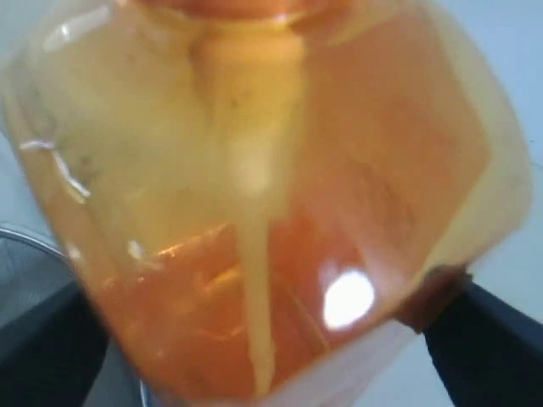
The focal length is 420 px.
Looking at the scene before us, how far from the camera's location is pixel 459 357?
0.248 feet

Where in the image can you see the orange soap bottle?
(254, 213)
